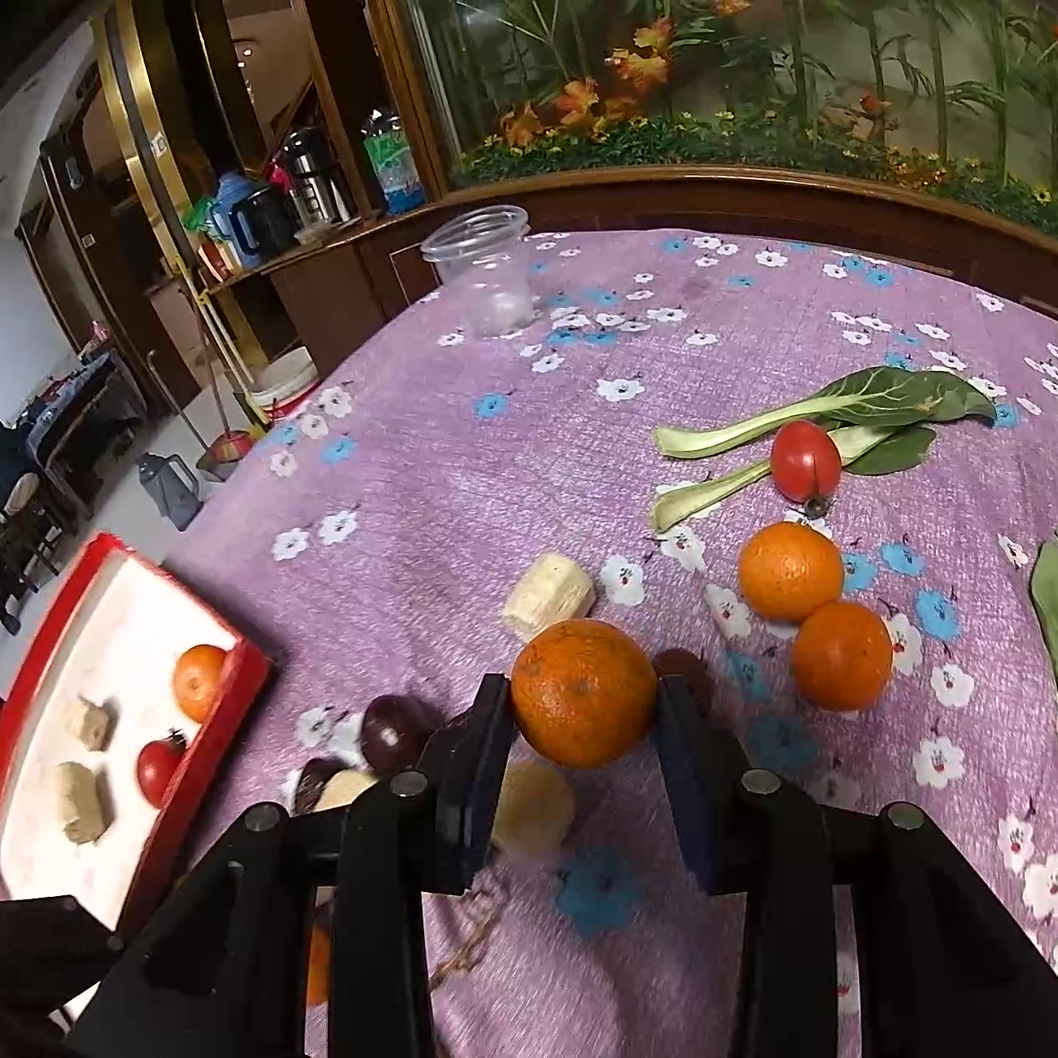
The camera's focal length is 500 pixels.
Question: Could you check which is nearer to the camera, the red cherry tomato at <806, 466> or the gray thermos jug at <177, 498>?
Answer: The red cherry tomato

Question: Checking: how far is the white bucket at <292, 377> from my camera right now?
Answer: 147.1 centimeters

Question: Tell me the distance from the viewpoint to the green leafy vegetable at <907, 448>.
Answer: 20.3 centimeters

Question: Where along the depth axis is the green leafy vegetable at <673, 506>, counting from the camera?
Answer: 20.2 centimeters

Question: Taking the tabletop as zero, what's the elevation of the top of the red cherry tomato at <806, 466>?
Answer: 2.6 centimeters

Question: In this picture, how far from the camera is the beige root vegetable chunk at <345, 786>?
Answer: 13.4 centimeters

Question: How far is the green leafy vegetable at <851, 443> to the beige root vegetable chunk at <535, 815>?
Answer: 20.1 centimeters

